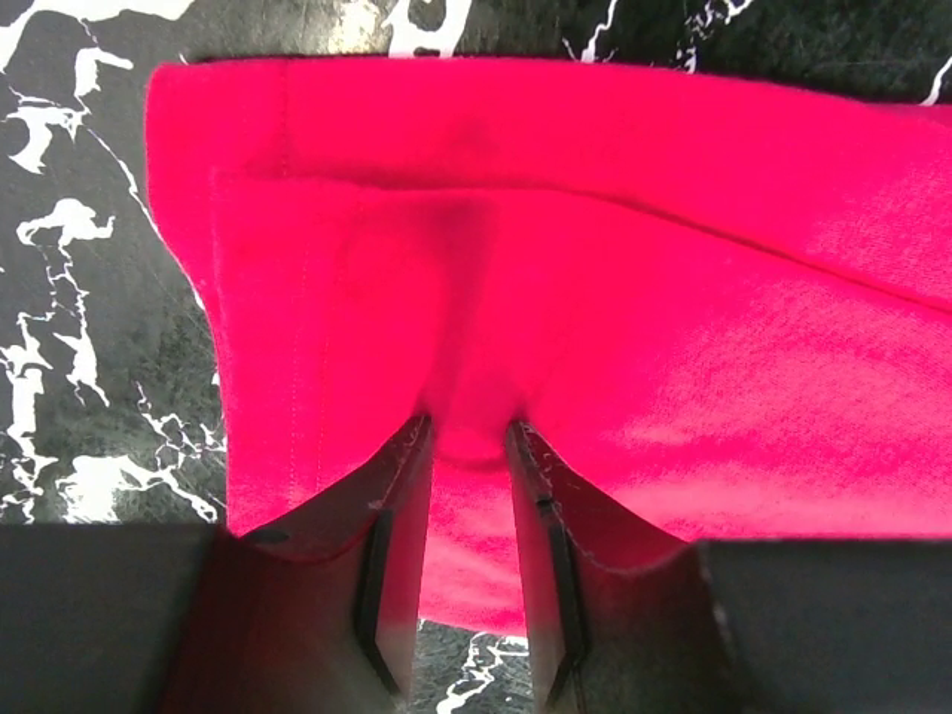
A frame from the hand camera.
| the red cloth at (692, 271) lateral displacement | 1.9 in right. |
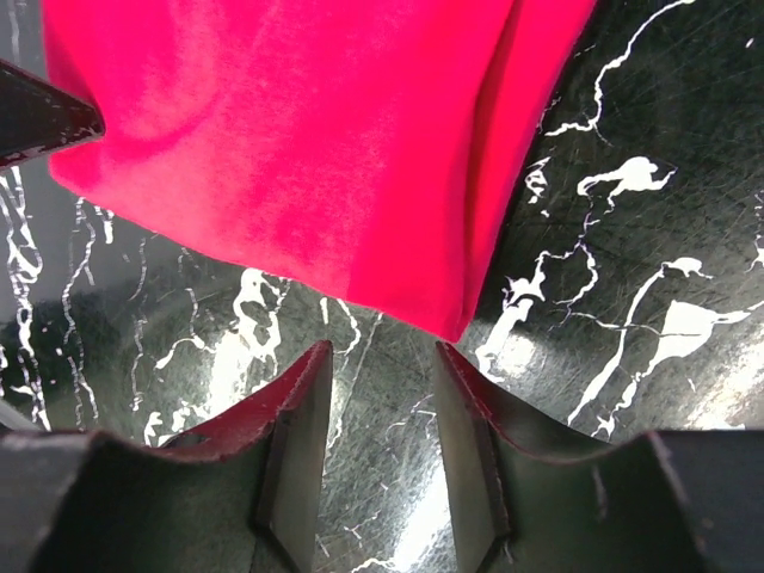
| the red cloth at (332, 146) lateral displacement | 0.6 in left. |
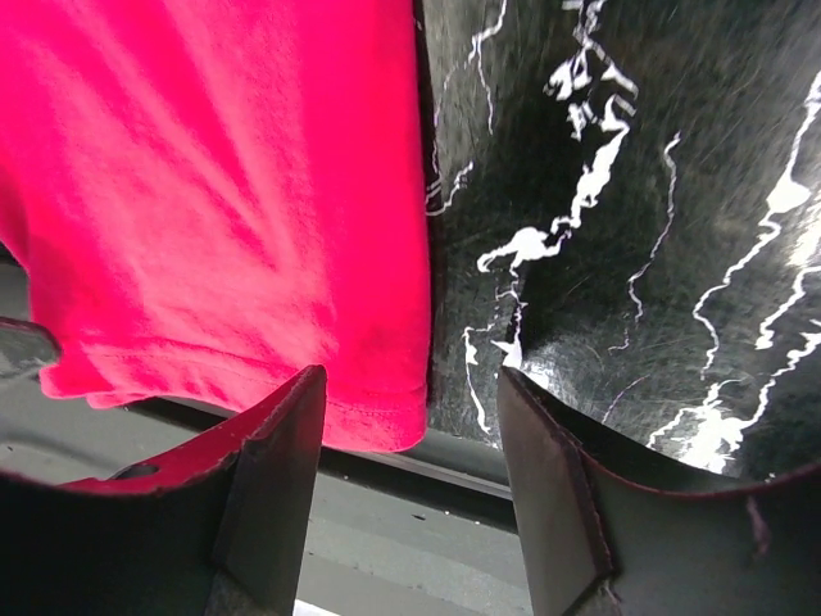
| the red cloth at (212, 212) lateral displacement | 2.4 in left. |
